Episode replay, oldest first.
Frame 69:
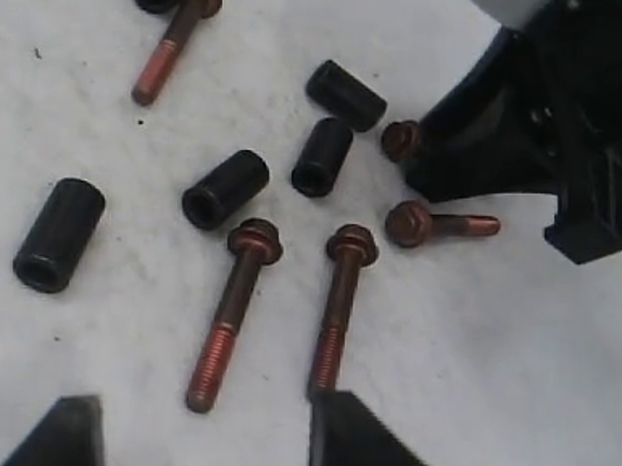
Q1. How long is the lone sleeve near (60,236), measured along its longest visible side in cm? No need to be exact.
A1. 4

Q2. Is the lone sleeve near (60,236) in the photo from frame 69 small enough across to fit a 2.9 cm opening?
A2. Yes

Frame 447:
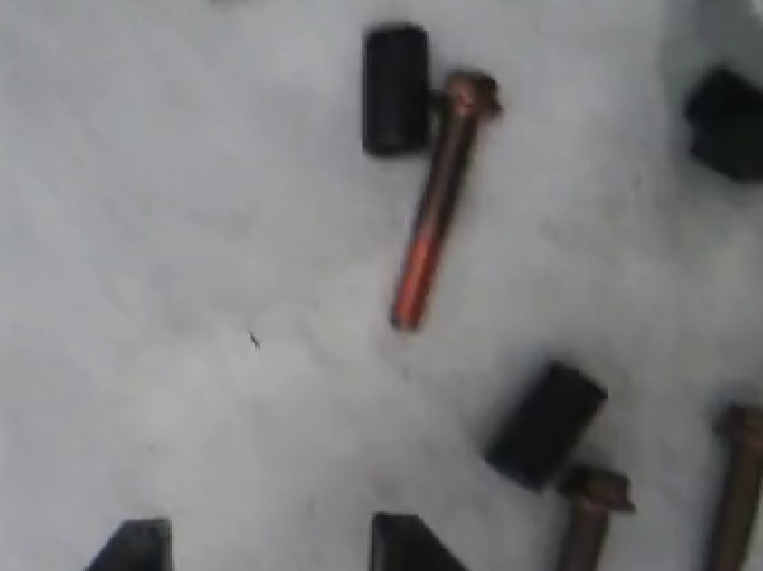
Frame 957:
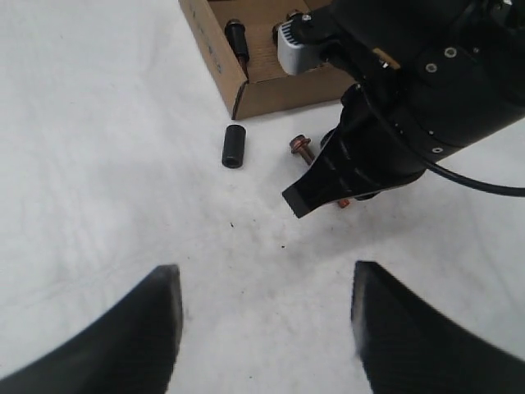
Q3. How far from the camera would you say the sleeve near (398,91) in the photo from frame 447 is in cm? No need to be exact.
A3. 27

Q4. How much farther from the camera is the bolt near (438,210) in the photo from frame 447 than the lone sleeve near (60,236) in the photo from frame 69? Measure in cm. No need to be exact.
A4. 4

